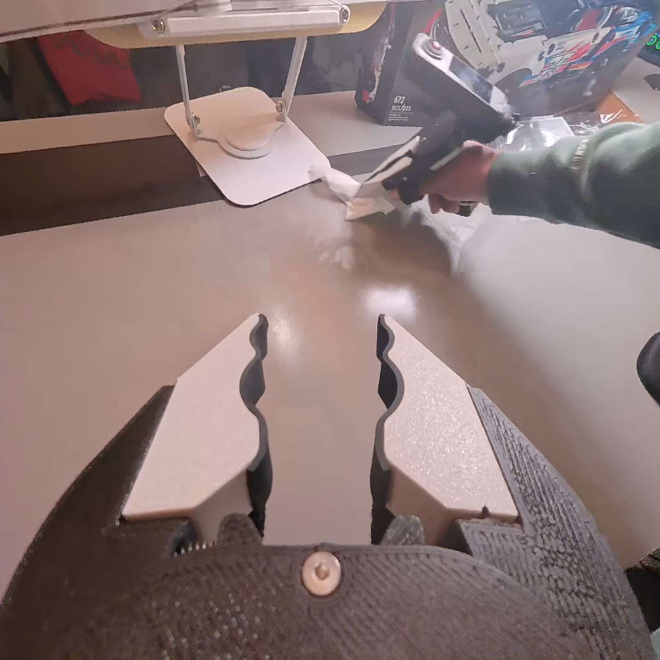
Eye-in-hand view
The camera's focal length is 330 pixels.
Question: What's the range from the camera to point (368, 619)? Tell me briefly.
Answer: Point (368, 619) is at a depth of 0.043 m.

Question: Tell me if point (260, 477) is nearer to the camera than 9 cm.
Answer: yes

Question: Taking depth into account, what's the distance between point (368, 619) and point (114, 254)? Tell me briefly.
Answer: The estimated distance from point (114, 254) to point (368, 619) is 0.446 m.

